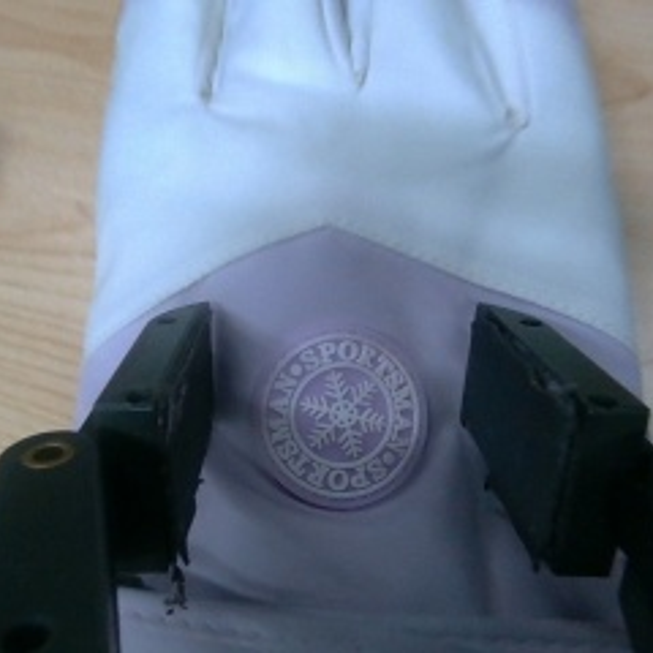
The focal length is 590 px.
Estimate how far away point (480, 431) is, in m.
0.090
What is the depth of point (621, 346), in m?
0.104
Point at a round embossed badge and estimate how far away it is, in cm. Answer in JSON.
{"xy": [344, 414], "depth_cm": 9.6}
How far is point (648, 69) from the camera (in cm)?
14.2
